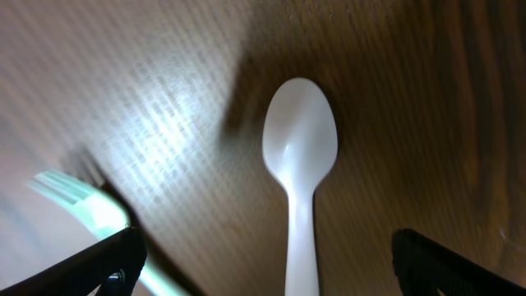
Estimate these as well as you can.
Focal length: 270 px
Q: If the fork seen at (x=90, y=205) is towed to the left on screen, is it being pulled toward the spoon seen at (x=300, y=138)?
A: No.
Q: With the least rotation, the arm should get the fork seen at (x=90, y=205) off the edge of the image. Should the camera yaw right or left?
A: Right.
